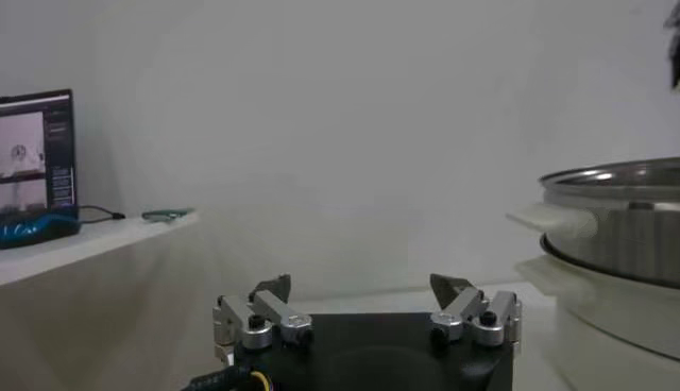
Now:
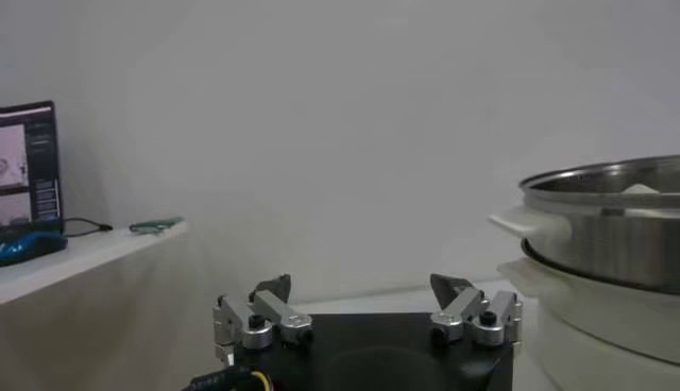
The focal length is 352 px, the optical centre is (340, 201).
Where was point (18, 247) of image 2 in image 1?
[33, 228]
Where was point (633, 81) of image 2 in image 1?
[660, 79]
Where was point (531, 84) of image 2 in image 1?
[551, 81]
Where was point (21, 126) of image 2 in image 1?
[40, 114]
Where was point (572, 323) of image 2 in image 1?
[592, 323]
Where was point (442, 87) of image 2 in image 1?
[459, 82]
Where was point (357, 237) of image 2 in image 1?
[368, 233]
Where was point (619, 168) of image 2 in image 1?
[646, 167]
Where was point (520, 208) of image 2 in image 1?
[540, 204]
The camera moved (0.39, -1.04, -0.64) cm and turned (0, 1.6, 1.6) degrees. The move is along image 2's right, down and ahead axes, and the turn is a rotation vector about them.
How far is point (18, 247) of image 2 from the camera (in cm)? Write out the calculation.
Same point in image 1: (33, 228)
Lens distortion: small
Without the rotation = (33, 228) rotated by (0, -1.6, -1.6) degrees = (16, 238)
Shift in y = 238 − 247 = -9 px, too small to triangulate
Depth by eye ≈ 39.8 cm
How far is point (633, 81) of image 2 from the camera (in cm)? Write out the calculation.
Same point in image 1: (660, 79)
Lens distortion: small
Without the rotation = (660, 79) rotated by (0, -1.6, -1.6) degrees = (639, 73)
Shift in y = 73 − 81 = -8 px, too small to triangulate
Depth by eye ≈ 61.0 cm
